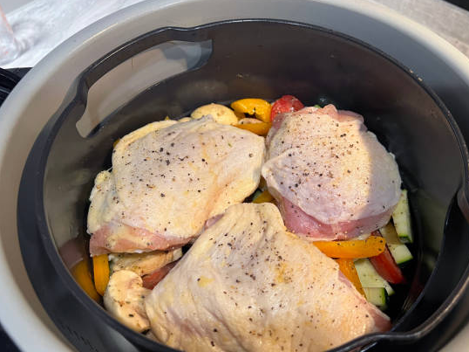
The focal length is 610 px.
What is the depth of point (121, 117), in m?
0.415
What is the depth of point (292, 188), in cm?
37.8
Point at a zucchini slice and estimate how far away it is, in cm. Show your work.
Pixel: (403, 219)
Endpoints: (401, 190), (404, 243)
Size in the image = sqrt((404 - 401)**2 + (243 - 190)**2) = 53 px
True size ~ 3.4 cm
Distance from the camera = focal length * true size / size in the image = 610 * 3.4 / 53 = 39.1 cm
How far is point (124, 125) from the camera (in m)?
0.420
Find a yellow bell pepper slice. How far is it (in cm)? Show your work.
Pixel: (352, 247)
Endpoints: (316, 246), (384, 246)
Size in the image = 384 - 316 = 68 px
True size ~ 4.2 cm
Distance from the camera = focal length * true size / size in the image = 610 * 4.2 / 68 = 37.7 cm
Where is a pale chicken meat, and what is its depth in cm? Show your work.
Pixel: (257, 294)
Endpoints: (154, 287), (388, 319)
Size in the image = sqrt((388 - 154)**2 + (319 - 287)**2) = 236 px
True size ~ 12.9 cm
Distance from the camera = focal length * true size / size in the image = 610 * 12.9 / 236 = 33.3 cm
